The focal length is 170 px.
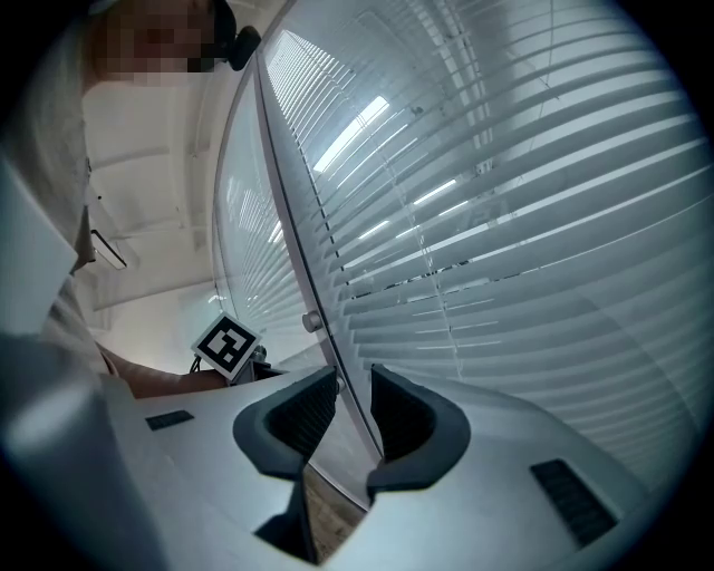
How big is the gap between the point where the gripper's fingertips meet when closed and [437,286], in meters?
0.105

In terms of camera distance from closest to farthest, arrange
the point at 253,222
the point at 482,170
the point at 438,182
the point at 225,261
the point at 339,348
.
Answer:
the point at 482,170 < the point at 438,182 < the point at 339,348 < the point at 253,222 < the point at 225,261

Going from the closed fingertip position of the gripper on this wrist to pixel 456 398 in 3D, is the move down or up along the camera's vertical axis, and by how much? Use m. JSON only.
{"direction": "down", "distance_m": 0.077}

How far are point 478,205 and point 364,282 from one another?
146mm

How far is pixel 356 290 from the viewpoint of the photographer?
0.222 meters

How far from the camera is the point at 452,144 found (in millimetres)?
108

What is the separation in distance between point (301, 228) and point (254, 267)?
1.101 feet

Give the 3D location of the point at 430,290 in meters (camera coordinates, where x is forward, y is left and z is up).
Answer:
(0.155, -0.071, -0.009)

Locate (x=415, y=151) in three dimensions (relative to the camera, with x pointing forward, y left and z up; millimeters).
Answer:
(131, -56, 123)

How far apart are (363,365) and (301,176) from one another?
320 mm

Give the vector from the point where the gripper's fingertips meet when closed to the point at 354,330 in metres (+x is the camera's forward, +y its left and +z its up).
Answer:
(0.131, -0.004, -0.019)

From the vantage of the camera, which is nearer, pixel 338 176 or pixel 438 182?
pixel 438 182

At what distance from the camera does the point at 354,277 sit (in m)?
0.219

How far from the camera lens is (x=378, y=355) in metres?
0.215

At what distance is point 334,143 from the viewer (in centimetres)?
19.2

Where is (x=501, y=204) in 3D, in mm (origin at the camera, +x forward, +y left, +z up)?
(98, -111, 58)

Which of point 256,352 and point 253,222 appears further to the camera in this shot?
point 253,222

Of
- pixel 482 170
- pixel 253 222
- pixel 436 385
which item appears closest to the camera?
pixel 482 170

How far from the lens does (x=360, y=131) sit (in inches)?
6.38

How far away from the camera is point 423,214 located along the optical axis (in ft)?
0.471

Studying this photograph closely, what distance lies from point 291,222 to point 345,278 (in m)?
0.146

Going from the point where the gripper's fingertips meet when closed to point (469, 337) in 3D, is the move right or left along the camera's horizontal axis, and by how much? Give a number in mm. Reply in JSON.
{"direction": "right", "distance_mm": 111}

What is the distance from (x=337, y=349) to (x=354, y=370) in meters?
0.044

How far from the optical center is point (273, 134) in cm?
27.8

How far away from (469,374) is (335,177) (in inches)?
11.02

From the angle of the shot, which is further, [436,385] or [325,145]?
[325,145]

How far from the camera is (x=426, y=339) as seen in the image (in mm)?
166
